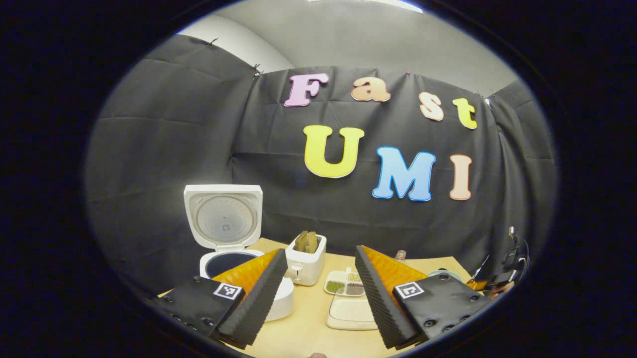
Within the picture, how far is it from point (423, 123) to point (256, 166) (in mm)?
1136

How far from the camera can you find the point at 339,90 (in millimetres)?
882

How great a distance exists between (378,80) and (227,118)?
1.086 m

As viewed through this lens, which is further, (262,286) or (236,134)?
(236,134)

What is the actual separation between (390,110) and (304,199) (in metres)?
0.833

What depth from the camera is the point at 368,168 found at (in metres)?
0.870

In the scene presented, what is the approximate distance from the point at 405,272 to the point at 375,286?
27 mm

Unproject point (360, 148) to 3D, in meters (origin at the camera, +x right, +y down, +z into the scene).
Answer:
(0.238, -0.221, 0.874)

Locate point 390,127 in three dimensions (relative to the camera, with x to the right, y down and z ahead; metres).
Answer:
(0.427, -0.374, 0.827)

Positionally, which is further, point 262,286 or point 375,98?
point 375,98

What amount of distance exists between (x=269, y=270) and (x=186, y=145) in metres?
0.949

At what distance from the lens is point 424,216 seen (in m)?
0.801

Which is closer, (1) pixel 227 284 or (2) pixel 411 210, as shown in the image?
(1) pixel 227 284

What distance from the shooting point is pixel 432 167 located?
2.560ft

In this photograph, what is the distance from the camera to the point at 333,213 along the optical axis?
3.034 feet

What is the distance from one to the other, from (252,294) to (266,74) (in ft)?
4.895

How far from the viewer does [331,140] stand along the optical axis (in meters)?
0.907

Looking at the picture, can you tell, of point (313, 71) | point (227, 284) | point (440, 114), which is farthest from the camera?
point (313, 71)

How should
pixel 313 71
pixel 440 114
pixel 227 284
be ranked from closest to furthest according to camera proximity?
pixel 227 284 → pixel 440 114 → pixel 313 71

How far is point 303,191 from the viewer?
3.114ft

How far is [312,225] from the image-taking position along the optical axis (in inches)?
37.63

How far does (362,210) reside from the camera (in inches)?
34.97

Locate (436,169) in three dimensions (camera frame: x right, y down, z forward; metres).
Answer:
(0.716, -0.092, 0.773)
